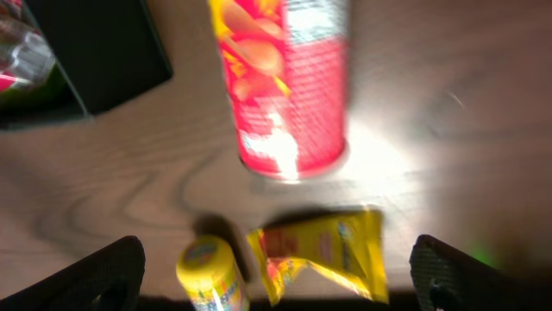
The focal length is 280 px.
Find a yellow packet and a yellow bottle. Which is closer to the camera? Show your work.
Yellow packet: at (323, 254), depth ≈ 22.1 cm
Yellow bottle: at (211, 276), depth ≈ 25.7 cm
Compare the depths: 22.1 < 25.7
Closer to the camera: yellow packet
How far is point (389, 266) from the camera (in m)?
0.25
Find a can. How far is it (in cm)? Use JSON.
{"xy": [285, 86], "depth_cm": 12.4}
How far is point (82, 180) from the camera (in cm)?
31.9
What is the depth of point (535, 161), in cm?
17.3
